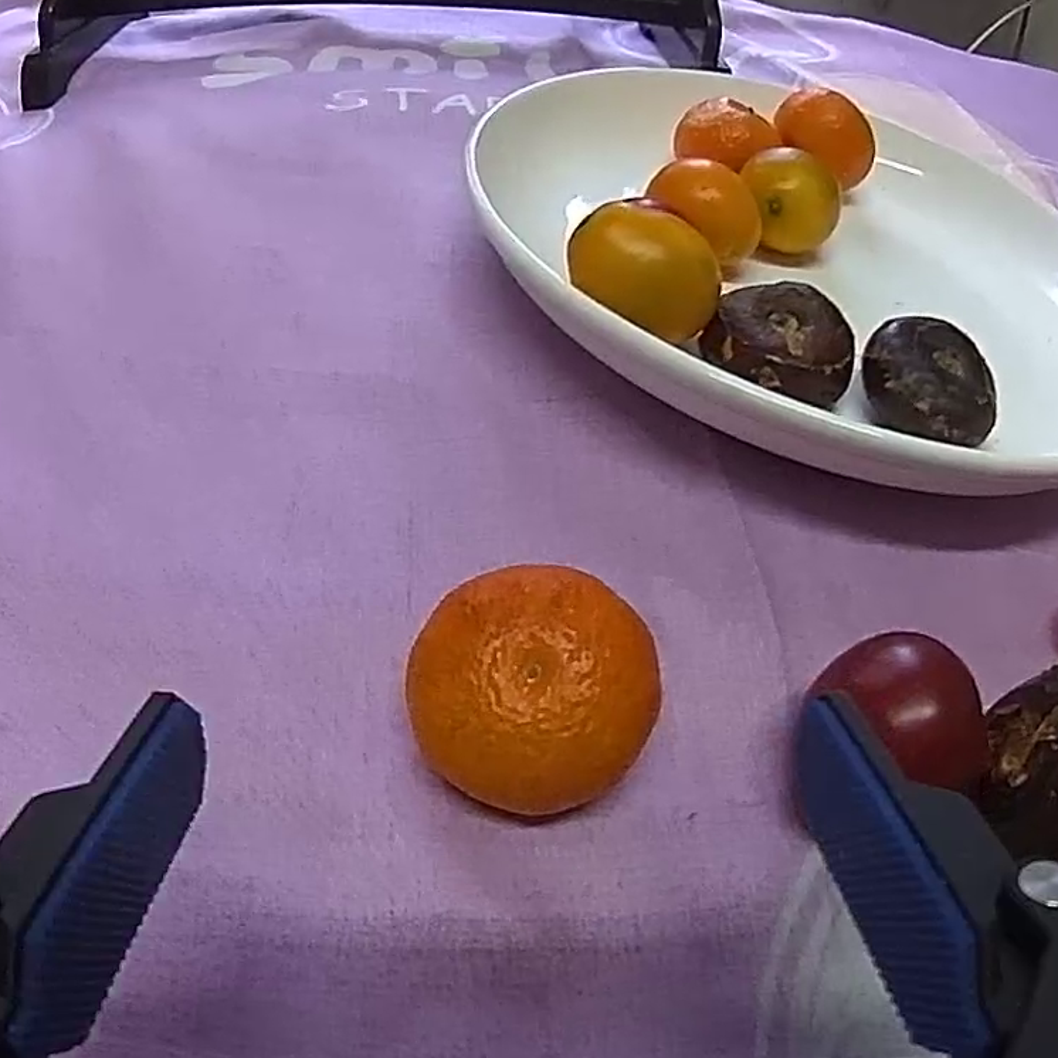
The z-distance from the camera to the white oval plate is 27.4 cm.
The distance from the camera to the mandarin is 13.8 cm.
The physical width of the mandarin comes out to 4.3 cm.
